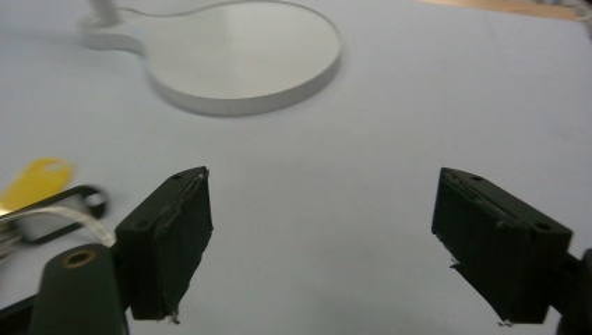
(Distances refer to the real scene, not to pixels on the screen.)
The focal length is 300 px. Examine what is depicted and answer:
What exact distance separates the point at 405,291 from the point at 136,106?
22.4 centimetres

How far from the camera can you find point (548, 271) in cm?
6.4

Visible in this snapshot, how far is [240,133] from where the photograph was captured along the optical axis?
213mm

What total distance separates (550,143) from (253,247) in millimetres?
208

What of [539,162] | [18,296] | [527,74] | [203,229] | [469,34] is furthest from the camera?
[469,34]

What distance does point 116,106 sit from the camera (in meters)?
0.234

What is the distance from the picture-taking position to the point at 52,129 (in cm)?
22.0

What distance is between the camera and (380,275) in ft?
0.491

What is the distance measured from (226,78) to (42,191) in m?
0.137

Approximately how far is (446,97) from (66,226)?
0.267 metres

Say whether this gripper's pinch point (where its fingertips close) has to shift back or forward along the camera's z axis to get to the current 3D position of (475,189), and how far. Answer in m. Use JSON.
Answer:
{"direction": "back", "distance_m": 0.033}

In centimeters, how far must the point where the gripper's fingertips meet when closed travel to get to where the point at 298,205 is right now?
6.5

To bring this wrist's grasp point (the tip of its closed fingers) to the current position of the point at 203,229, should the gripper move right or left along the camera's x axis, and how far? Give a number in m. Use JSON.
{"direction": "left", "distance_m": 0.036}

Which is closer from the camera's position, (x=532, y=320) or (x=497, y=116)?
(x=532, y=320)

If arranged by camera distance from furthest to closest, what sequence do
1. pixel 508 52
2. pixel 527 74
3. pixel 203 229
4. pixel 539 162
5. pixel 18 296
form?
1. pixel 508 52
2. pixel 527 74
3. pixel 539 162
4. pixel 18 296
5. pixel 203 229

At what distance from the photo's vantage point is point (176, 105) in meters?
0.233

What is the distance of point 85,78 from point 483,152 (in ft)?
1.037

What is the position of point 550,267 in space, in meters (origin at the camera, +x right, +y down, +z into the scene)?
(0.054, 0.021, 0.063)

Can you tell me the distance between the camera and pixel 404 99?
233mm

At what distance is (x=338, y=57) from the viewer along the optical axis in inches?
10.02

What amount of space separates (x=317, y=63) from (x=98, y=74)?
0.189 meters

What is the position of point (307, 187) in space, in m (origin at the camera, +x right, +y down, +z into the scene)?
(0.007, 0.012, 0.183)

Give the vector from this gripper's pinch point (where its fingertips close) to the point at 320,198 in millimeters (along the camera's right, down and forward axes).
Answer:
(6, 12, 66)

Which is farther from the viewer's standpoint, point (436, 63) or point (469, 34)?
point (469, 34)

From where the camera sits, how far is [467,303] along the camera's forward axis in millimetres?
141

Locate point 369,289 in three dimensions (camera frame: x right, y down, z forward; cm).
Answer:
(3.5, 5.9, 14.6)
